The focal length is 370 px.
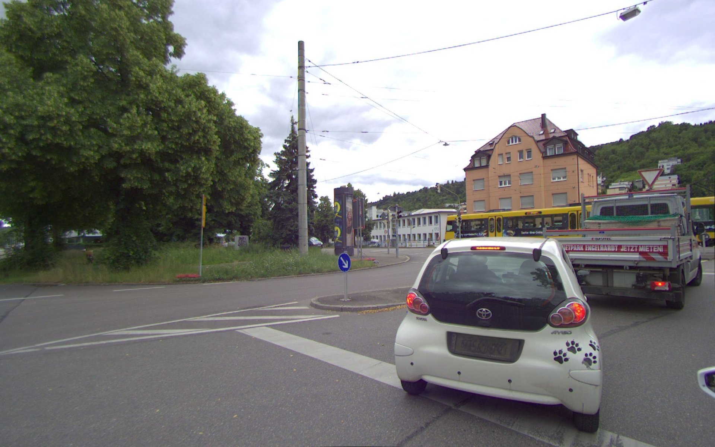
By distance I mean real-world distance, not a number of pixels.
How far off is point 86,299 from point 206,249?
19590 mm

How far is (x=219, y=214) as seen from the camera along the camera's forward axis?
117ft

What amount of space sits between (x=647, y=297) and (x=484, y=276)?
6089 millimetres

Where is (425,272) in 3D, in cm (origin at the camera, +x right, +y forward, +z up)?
(61, 341, -42)

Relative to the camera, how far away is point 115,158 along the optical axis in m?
16.9

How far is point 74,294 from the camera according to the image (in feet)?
34.3

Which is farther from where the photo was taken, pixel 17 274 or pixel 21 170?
pixel 17 274

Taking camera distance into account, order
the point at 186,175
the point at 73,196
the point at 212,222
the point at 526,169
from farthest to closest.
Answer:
the point at 526,169 > the point at 212,222 > the point at 73,196 > the point at 186,175

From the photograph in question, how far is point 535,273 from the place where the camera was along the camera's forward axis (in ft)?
9.57

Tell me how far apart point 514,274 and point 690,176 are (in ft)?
111

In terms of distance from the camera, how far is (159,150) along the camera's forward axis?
1586 centimetres

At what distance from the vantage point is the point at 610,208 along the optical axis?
29.7 feet

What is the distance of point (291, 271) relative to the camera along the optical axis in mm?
16335

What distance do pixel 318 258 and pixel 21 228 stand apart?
17786 mm

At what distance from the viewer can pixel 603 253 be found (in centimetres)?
686

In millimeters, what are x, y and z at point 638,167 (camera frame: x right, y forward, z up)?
(11819, 15588, 2412)

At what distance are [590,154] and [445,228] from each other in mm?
33574

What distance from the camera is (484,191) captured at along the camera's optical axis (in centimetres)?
5549

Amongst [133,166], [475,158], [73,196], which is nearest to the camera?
[133,166]

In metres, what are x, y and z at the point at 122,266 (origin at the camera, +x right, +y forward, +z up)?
(-10.64, 16.40, -1.75)

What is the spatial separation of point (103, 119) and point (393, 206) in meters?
16.3

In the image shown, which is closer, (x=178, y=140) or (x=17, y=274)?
(x=178, y=140)

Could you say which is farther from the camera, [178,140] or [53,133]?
[178,140]
